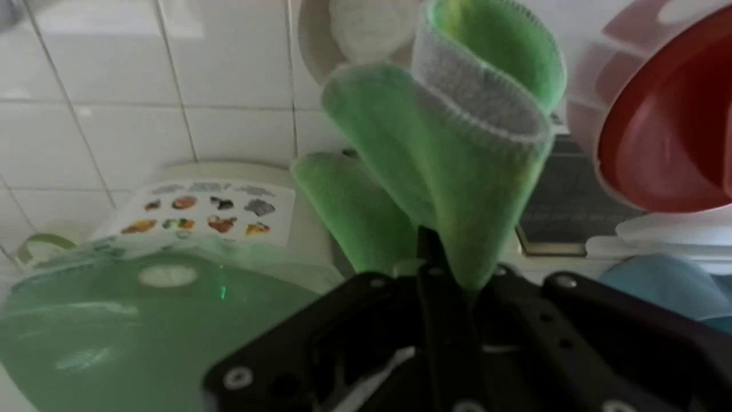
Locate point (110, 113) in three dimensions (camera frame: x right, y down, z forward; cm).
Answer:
(-26.4, -9.7, 43.1)

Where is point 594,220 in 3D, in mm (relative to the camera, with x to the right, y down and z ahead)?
(298, 17, 549)

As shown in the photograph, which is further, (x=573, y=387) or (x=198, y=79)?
(x=198, y=79)

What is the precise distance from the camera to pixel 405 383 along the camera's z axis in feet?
0.28

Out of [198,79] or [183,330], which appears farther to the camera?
[198,79]

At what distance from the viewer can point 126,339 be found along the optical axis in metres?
0.29

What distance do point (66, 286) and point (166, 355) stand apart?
0.278ft

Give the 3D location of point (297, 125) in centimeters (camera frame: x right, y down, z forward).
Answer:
(-7.4, -8.7, 44.6)

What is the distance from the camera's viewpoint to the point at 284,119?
17.38 inches

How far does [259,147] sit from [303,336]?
1.285ft

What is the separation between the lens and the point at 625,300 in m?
0.11

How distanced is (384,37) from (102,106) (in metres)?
0.29

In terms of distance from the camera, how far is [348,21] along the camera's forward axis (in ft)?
1.17

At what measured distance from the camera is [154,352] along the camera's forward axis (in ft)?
0.95

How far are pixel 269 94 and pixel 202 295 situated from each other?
216 millimetres

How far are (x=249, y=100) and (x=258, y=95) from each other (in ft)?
0.04

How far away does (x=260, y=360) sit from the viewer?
9.0 cm

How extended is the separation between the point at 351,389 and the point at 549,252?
226 millimetres

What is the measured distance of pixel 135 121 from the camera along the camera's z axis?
0.44 m

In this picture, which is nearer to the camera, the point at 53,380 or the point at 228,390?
the point at 228,390

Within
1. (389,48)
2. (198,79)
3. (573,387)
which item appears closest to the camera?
(573,387)

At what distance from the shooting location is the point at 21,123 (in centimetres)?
43.6

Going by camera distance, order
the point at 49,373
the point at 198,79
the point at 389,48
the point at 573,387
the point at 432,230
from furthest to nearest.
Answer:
the point at 198,79 → the point at 389,48 → the point at 49,373 → the point at 432,230 → the point at 573,387
